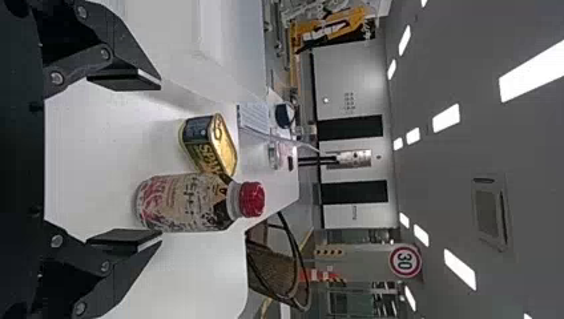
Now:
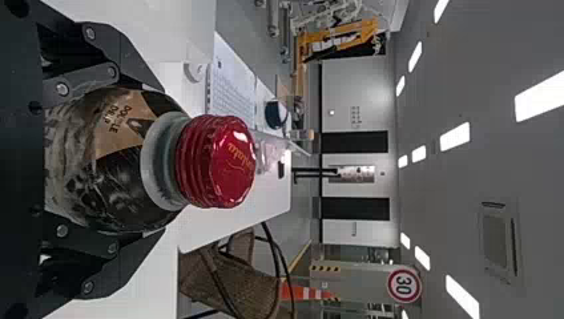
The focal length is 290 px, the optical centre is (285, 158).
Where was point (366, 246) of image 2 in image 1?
[367, 228]
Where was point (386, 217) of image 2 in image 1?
[384, 199]
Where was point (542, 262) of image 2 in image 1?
[528, 229]
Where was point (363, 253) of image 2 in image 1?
[364, 235]
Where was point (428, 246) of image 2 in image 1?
[426, 223]
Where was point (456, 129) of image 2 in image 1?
[447, 111]
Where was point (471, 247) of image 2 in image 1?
[466, 222]
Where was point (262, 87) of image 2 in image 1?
[272, 93]
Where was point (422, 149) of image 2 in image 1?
[416, 131]
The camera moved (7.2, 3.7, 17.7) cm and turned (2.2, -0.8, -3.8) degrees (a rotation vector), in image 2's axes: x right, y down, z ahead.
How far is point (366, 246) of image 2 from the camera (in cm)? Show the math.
In image 1: (367, 228)
Lens distortion: small
With the camera's turn undone = (367, 228) rotated by (-2.2, 0.8, 3.8) degrees = (367, 246)
Parallax in x = 367 - 366 = 1 px, too small to triangulate
Estimated depth ~ 786.9 cm
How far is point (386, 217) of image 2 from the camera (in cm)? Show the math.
In image 1: (384, 199)
Lens distortion: small
With the camera's turn undone = (384, 199) rotated by (-2.2, 0.8, 3.8) degrees = (386, 217)
Parallax in x = 386 - 386 = 0 px, too small to triangulate
Estimated depth ~ 780.9 cm
